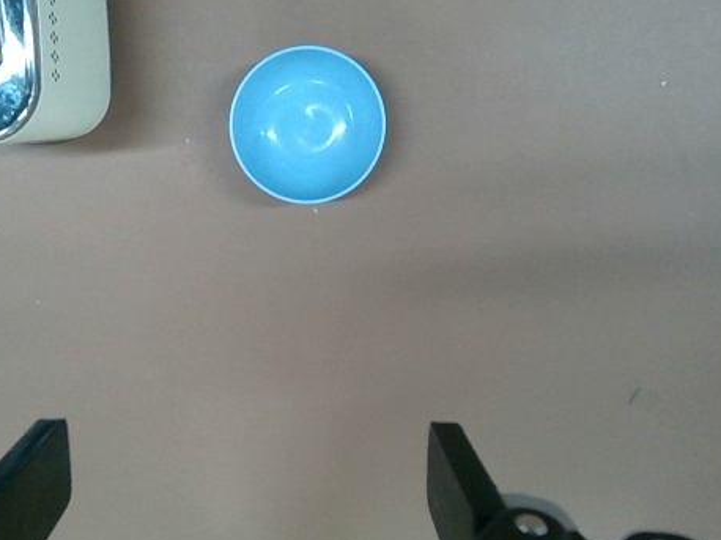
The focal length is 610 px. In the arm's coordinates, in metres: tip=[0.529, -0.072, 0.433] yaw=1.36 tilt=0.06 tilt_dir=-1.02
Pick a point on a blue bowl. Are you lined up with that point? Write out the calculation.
Blue bowl: at (307, 118)
Where the gripper would land: (296, 234)
Error right in the picture ≈ 0.012 m
Error up in the picture ≈ 0.110 m
Picture right, in the arm's axes = (cos(yaw), sin(yaw)) = (cos(1.36), sin(1.36)) = (0.209, 0.978)
Picture up, in the arm's axes = (-sin(yaw), cos(yaw)) = (-0.978, 0.209)
Move = error right * picture right + error up * picture up = 0.012 * (0.209, 0.978) + 0.110 * (-0.978, 0.209) = (-0.105, 0.035) m
New position = tip + move = (0.529, -0.072) + (-0.105, 0.035) = (0.424, -0.037) m
Length of the move = sqrt((-0.105)^2 + 0.035^2) = 0.111 m
Lined up (within 0.02 m)? 0.111 >= 0.02, so no
